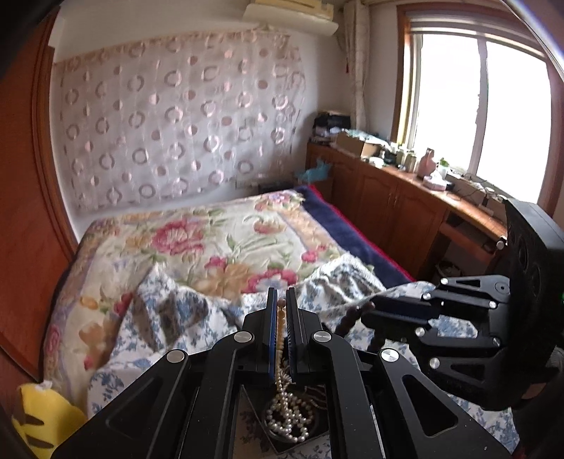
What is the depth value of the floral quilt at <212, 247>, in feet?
3.0 ft.
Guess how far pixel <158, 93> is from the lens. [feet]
4.0 ft.
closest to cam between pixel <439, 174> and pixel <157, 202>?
Pixel <439, 174>.
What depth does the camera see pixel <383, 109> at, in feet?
5.1 ft.
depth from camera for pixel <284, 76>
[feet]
5.1 ft.
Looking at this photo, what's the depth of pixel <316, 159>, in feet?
6.6 ft.
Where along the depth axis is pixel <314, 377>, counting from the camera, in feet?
0.2 ft.
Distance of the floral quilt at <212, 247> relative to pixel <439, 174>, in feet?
4.8 ft.
